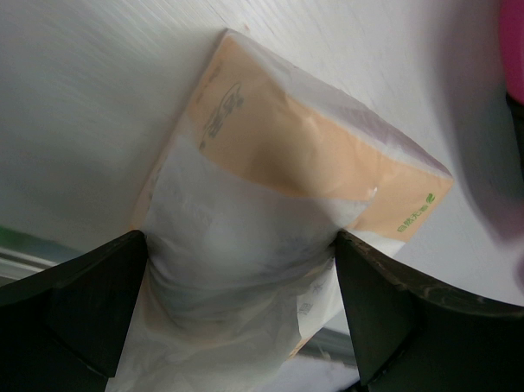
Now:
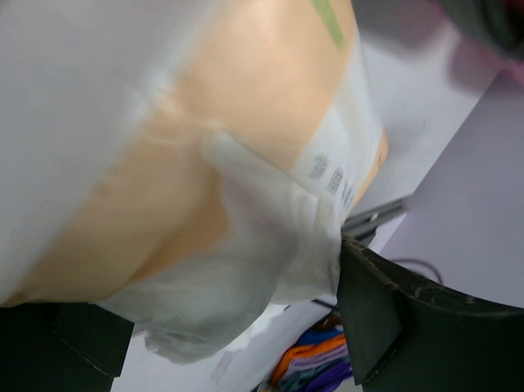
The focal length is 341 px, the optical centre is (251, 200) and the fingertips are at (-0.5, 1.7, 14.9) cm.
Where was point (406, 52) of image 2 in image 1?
[501, 239]
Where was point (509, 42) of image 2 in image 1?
out of view
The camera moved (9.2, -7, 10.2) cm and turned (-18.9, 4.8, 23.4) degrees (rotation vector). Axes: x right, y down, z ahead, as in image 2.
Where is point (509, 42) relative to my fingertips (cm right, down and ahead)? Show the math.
Same point in image 1: out of view, so can't triangulate
Estimated depth ≈ 15.9 cm
Right of the camera ≈ 12.2 cm
Down from the camera ≈ -7.5 cm
From the fingertips = (right, down, depth) - fingertips = (12.2, -7.5, 15.9) - (-0.5, 1.7, 14.9) = (12.7, -9.2, 1.0) cm
If I closed now, would that point be between the fingertips? no
